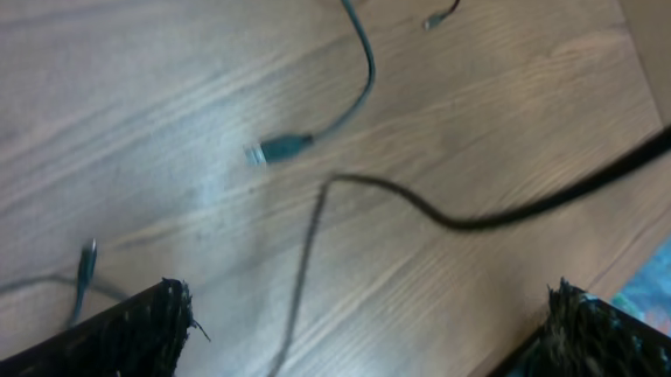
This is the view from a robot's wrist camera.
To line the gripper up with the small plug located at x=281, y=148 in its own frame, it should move 10.3 cm left and 9.4 cm down.
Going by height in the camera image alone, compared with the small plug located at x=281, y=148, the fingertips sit lower.
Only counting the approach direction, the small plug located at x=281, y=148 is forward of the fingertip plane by 31.5 cm.
